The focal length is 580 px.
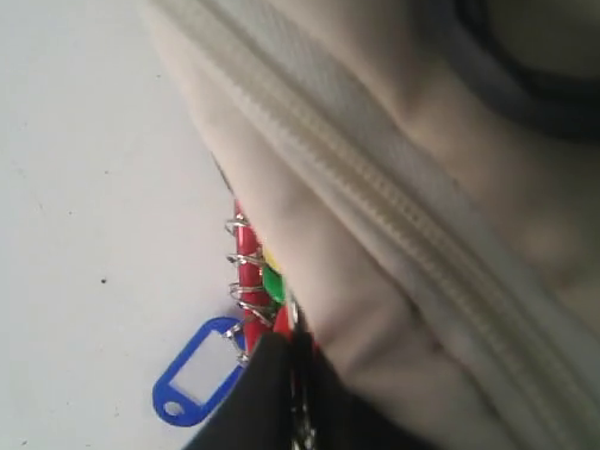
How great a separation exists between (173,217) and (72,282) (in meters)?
0.048

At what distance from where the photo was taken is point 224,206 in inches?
8.31

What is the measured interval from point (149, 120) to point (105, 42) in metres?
0.035

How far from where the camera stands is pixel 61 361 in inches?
8.84

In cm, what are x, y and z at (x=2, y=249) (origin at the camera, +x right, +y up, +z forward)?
(-11.6, -0.9, 22.9)

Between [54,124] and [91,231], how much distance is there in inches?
1.72

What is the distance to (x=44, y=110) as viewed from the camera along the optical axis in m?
0.225

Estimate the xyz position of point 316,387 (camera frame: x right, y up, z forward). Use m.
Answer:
(0.003, -0.028, 0.102)

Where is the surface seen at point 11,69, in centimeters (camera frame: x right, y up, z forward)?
(-11.2, 6.0, 22.7)

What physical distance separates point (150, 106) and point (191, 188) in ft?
0.113

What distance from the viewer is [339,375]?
96 mm

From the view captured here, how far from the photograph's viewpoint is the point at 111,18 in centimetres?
21.9

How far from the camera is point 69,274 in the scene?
22.4 centimetres

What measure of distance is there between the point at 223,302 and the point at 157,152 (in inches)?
2.38

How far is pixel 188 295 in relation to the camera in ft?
0.701

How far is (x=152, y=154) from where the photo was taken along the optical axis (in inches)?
8.51

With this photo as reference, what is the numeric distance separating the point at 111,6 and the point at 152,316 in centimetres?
11.6

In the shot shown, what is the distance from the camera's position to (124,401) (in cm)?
21.8
